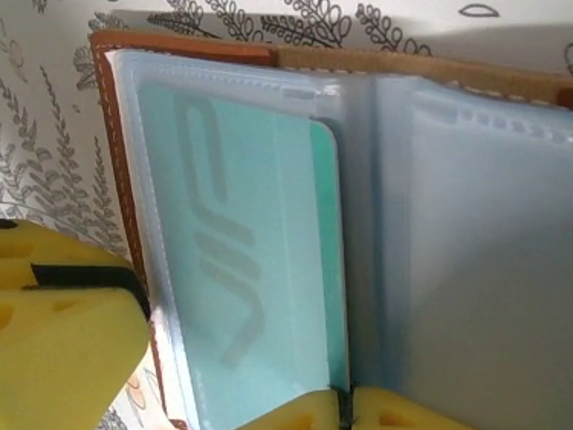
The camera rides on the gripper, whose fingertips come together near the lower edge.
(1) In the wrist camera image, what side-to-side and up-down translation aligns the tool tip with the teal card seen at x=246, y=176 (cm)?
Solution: Left by 2 centimeters / up by 3 centimeters
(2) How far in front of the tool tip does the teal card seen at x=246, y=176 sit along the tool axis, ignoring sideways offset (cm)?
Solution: 2 centimeters
